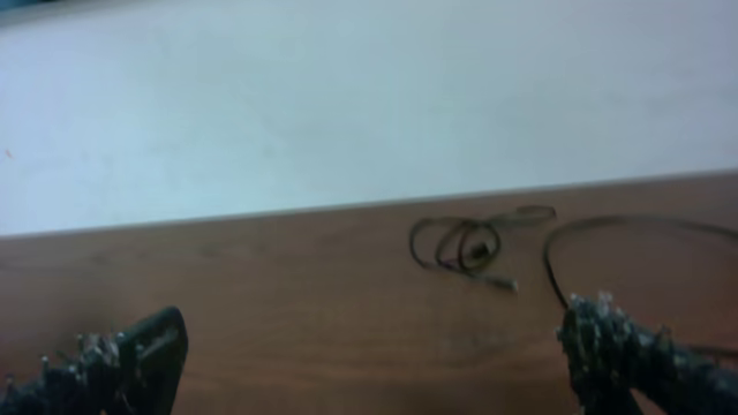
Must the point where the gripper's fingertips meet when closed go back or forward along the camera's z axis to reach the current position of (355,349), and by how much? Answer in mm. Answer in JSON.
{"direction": "forward", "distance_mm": 289}

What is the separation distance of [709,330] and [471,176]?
35.1cm

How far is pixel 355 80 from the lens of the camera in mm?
557

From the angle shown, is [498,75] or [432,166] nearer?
[498,75]

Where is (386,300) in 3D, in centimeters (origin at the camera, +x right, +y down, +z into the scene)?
(2.5, 11.1, 44.0)

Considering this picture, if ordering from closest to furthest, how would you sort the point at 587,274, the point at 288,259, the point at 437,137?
the point at 587,274, the point at 288,259, the point at 437,137

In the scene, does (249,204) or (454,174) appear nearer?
(454,174)

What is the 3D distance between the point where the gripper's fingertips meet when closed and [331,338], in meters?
0.326

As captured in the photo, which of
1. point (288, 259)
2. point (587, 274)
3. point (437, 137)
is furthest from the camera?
point (437, 137)

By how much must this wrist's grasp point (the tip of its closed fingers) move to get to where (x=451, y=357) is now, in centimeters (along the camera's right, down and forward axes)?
(8.3, 11.2, 26.5)

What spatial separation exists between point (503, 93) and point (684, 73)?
25.1 cm

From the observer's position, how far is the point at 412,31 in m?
0.523

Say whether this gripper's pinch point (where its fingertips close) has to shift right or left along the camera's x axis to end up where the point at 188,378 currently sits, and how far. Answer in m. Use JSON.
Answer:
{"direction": "left", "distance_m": 0.181}

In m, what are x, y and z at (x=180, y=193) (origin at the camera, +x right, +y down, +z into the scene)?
(-0.332, -0.023, 0.667)

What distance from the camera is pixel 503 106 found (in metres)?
0.564

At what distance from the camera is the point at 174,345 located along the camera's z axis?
8.9cm

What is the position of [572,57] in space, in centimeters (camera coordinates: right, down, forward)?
(29.3, -21.1, 52.6)

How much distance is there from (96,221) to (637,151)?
959 mm

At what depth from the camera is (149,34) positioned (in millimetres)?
544

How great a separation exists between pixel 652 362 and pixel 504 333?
335 millimetres

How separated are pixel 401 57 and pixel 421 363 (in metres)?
0.408

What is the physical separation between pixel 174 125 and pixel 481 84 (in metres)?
0.488

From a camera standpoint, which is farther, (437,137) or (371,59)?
(437,137)

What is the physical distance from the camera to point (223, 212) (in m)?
0.682

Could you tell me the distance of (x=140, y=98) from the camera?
1.938ft

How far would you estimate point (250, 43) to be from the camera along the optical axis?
541 millimetres

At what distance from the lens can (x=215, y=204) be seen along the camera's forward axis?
2.213 ft
